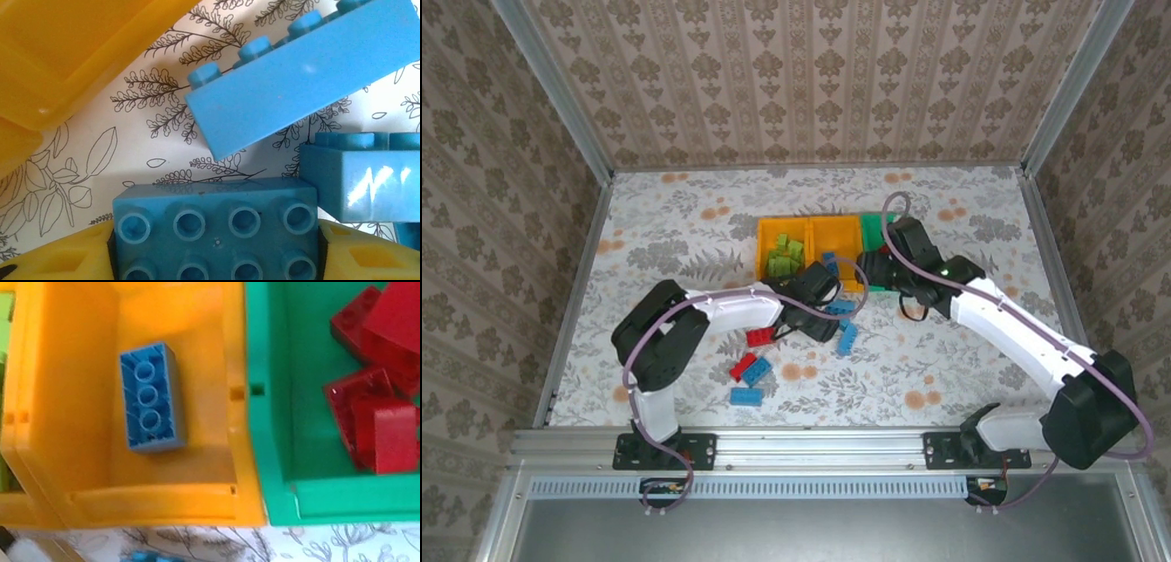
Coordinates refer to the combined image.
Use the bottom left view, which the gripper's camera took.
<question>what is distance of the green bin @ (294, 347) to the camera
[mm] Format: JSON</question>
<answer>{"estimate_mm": 272}</answer>
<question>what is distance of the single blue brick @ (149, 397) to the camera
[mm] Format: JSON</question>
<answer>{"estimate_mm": 273}</answer>
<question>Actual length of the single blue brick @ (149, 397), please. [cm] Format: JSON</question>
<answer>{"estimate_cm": 7}</answer>
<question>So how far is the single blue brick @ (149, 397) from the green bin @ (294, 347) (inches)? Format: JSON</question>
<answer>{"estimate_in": 4}</answer>
